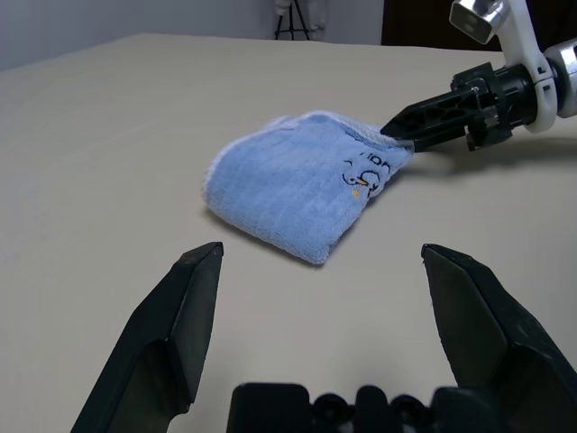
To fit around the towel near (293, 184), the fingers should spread 4.6 inches.
